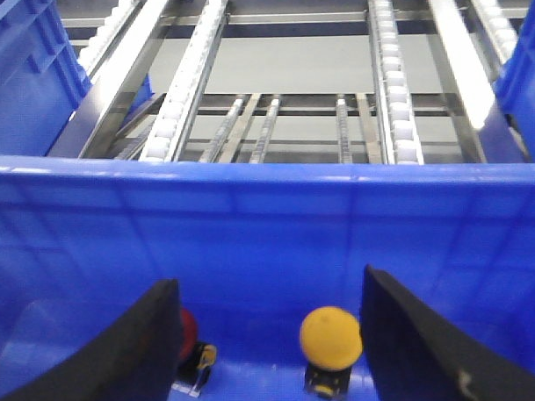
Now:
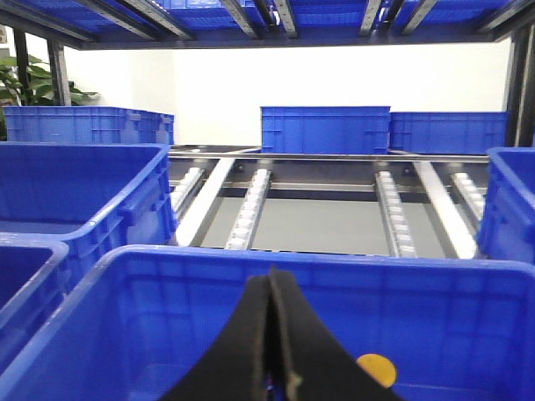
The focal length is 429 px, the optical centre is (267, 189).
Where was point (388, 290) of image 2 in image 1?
[358, 217]
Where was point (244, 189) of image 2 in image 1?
[191, 27]
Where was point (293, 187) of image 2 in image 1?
[259, 20]
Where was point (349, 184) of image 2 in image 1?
[332, 12]
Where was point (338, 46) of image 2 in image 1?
out of view
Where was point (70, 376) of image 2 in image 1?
out of view
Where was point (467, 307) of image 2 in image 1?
[485, 236]
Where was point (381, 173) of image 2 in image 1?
out of view
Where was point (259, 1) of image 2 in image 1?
out of view
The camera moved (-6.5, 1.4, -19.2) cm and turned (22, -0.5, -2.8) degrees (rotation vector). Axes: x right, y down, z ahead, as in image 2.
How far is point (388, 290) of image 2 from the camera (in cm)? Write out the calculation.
Match in image 1: (358, 217)
Lens distortion: small
Without the rotation = (358, 217) rotated by (-22, 0.5, 2.8) degrees = (366, 401)
Disparity in y = 401 - 290 = 111 px
Pixels from centre = 401 - 189 = 212 px
Depth = (focal length · move down - pixels from centre · move ahead) / disparity = (429 · 1.4 - 212 · (-19.2)) / 111 = (600.6 - (-4070.4)) / 111 = 4671 / 111 = 42.1 cm
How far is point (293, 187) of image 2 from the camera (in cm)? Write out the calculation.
Match in image 1: (259, 20)
Lens distortion: small
Without the rotation = (259, 20) rotated by (-22, 0.5, 2.8) degrees = (267, 193)
Disparity in x = 267 - 293 = -26 px
Pixels from centre = 267 - 267 = 0 px
Depth = (focal length · move right - pixels from centre · move ahead) / disparity = (429 · (-6.5) - 0 · (-19.2)) / (-26) = (-2788.5 - 0) / (-26) = -2788.5 / (-26) = 107.2 cm
